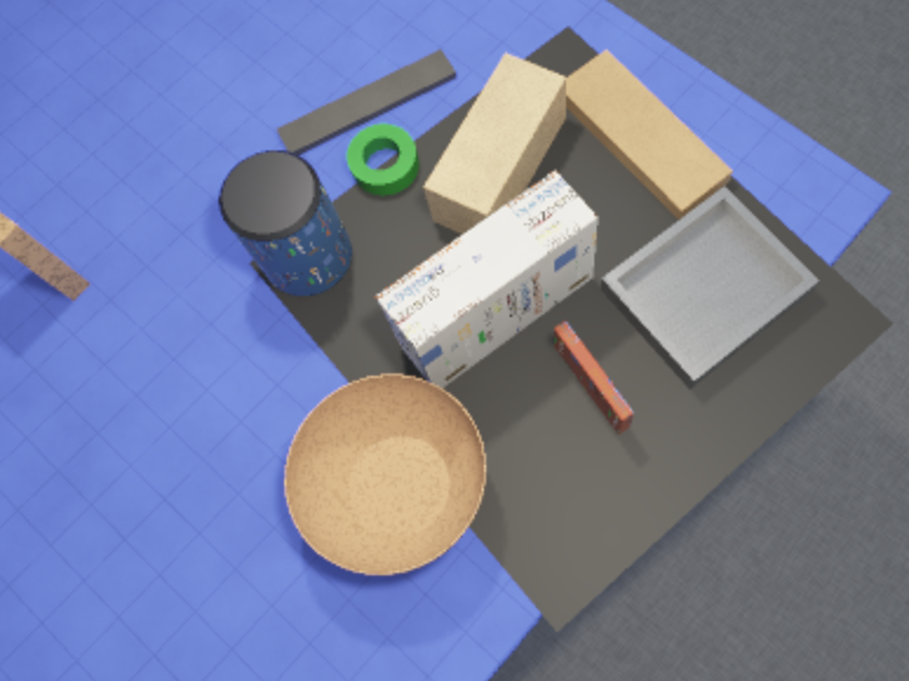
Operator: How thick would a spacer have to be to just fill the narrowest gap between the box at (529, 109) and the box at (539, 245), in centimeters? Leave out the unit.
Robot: 2.4
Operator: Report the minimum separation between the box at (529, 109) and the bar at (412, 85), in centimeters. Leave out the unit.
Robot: 5.0
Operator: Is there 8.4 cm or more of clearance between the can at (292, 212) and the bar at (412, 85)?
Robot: No
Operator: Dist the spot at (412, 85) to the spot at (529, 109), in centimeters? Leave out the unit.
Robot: 13.2
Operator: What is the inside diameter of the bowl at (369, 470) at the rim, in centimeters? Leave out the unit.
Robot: 13.8
